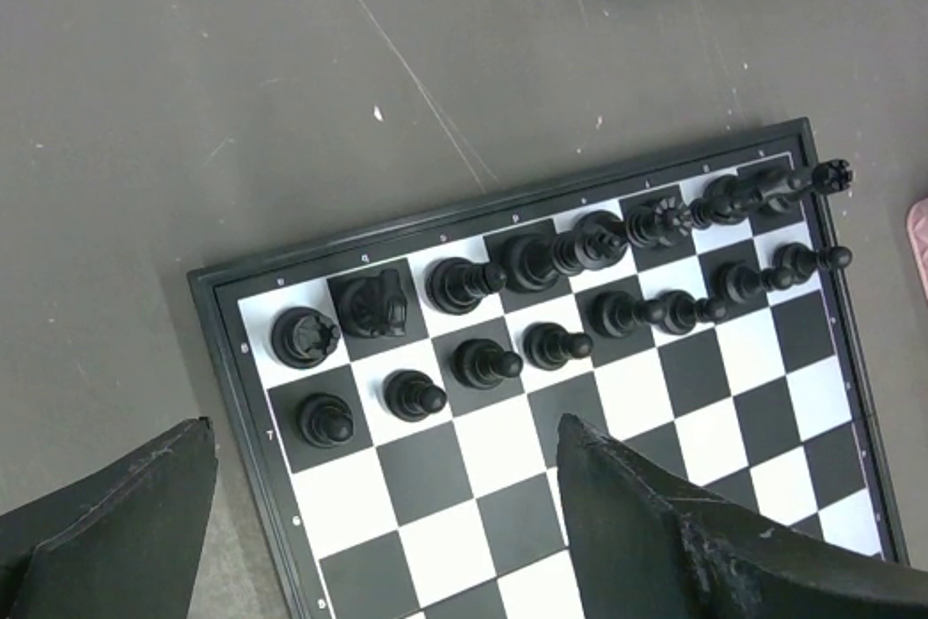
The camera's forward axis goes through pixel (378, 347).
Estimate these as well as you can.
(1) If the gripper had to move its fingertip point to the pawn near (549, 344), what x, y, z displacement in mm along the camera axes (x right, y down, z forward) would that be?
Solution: (71, -20, 143)
